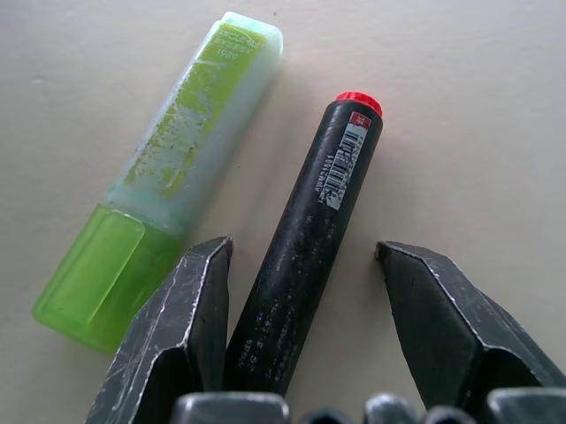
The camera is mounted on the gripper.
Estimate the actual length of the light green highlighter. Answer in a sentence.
Measured end to end, the light green highlighter is approximately 10.7 cm.
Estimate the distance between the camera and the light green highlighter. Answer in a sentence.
The range from the camera to the light green highlighter is 9.0 cm.
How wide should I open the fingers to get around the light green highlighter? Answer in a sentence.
Side to side, the width of the light green highlighter is about 2.3 cm.
